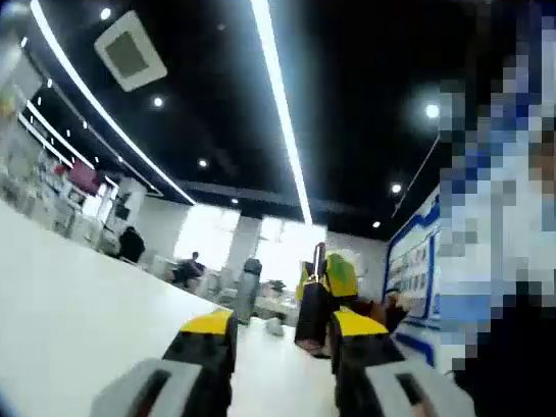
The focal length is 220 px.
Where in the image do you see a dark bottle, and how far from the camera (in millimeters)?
[318,256], 158 millimeters

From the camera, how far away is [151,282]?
0.794 m

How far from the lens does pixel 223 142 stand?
10.580 ft

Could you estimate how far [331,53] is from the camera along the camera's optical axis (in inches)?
61.82

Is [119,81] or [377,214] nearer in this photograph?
[119,81]

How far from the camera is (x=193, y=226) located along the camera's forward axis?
5405 mm

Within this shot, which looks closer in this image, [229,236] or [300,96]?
[300,96]

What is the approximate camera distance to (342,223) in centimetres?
445.2

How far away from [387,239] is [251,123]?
3761 mm

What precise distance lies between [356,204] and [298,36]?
9.788ft

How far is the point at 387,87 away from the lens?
1.685 metres

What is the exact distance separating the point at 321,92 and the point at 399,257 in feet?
9.878

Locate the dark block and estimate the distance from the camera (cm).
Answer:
(312, 312), 11.1 cm

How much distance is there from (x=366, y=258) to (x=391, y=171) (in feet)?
7.370

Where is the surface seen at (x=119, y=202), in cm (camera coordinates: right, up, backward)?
(-275.6, 11.6, -301.0)

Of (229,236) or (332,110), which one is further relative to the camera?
(229,236)

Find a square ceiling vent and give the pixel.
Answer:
(131, 50)

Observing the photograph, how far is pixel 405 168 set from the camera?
2568 millimetres

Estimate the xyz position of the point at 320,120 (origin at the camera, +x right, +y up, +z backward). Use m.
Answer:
(0.508, 1.049, -2.387)

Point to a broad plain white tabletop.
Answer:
[44,300]

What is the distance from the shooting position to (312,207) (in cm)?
417.4
